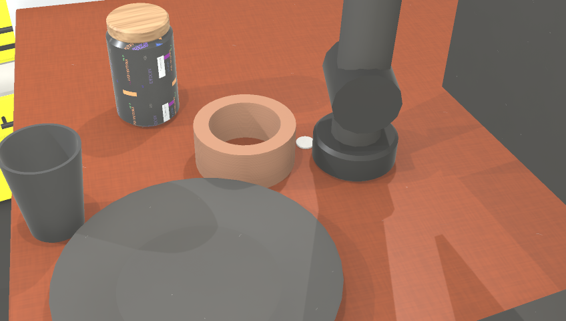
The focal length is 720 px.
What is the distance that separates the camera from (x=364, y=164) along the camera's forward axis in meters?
0.74

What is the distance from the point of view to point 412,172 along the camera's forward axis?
77.5 centimetres

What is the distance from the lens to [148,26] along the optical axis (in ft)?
2.48

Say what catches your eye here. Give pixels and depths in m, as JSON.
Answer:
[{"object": "jar", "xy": [143, 63], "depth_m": 0.770}, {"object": "coin", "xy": [304, 142], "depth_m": 0.808}, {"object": "cup", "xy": [49, 189], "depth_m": 0.633}]

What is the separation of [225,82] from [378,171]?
0.828ft

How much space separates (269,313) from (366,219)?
155 mm

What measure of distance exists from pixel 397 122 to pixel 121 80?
1.051 feet

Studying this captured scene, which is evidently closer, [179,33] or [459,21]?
[459,21]

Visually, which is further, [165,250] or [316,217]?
[316,217]

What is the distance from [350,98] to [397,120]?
16.6 centimetres

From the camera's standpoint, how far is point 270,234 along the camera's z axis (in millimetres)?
687

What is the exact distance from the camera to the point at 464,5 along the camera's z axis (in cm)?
61.2

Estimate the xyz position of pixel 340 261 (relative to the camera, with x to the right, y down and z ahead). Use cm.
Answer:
(5.1, 9.0, 64.7)

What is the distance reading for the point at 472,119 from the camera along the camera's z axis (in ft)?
2.80

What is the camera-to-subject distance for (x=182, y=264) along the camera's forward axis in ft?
2.17

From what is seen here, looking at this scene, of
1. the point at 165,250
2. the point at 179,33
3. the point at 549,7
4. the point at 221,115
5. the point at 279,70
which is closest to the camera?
the point at 549,7

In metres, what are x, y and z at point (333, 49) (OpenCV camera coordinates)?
(0.052, -0.114, 0.741)

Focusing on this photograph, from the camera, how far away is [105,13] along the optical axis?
3.409 feet
